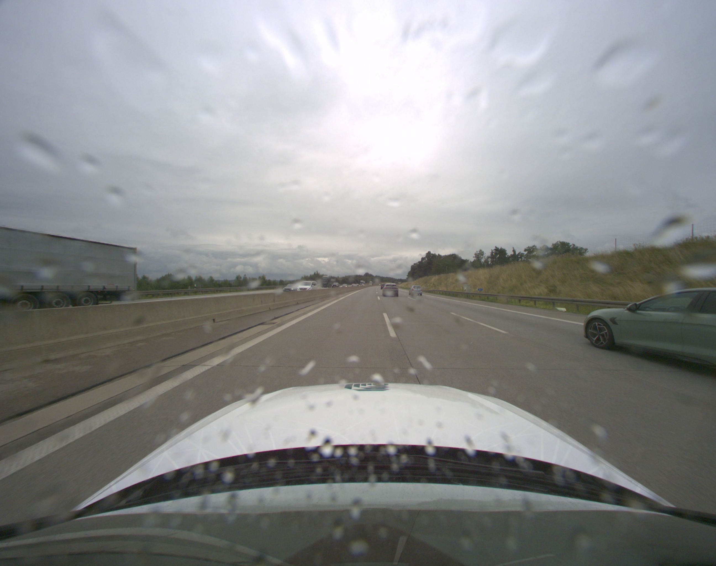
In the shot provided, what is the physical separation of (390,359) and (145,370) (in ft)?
14.8

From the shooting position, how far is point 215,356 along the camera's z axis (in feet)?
18.6

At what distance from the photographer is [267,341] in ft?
23.4

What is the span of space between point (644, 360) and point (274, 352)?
749 cm

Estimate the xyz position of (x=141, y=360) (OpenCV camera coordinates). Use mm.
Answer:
(-4431, 1557, 5360)

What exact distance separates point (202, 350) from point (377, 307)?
11644 mm

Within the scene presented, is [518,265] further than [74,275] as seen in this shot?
Yes

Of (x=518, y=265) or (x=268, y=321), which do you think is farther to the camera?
(x=518, y=265)

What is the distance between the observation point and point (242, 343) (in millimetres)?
6808

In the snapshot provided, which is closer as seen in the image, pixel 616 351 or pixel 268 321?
pixel 616 351

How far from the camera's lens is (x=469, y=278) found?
48.6m

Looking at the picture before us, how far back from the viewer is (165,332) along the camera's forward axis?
7.81m

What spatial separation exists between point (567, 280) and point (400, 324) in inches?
837

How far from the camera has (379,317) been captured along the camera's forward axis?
11986 millimetres

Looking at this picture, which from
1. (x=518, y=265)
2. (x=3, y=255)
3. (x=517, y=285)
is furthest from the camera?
(x=518, y=265)

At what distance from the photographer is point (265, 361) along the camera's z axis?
5.17 meters

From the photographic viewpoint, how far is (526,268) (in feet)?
106

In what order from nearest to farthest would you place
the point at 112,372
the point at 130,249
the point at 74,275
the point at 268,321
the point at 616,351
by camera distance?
the point at 112,372 → the point at 616,351 → the point at 268,321 → the point at 74,275 → the point at 130,249

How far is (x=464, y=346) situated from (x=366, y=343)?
2376 mm

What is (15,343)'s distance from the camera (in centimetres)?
465

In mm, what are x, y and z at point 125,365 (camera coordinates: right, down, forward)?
(-4459, 1563, 5035)

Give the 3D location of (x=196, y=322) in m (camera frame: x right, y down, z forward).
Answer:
(-5.66, 1.37, 9.11)

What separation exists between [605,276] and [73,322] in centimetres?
2762
